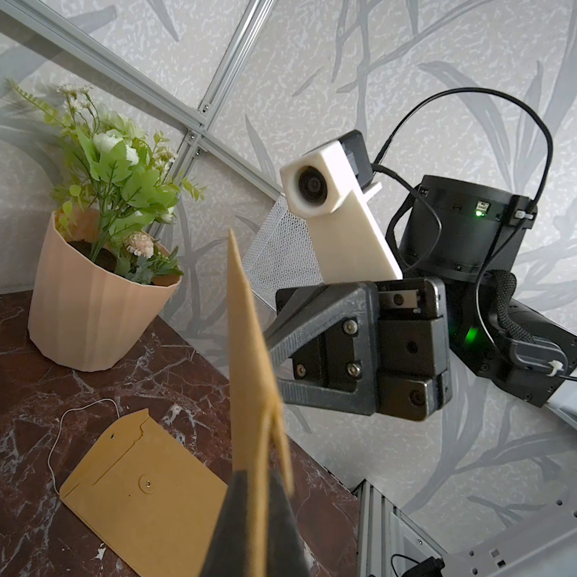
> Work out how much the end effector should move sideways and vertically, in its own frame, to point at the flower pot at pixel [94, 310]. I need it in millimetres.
Shift 222mm to the left and 134mm down.
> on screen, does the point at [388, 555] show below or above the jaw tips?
The point at [388, 555] appears below the jaw tips in the image.
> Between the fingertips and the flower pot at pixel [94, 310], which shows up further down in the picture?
In the picture, the fingertips appear further down.
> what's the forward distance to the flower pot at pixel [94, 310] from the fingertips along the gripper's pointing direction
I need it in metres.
It's 0.340m.
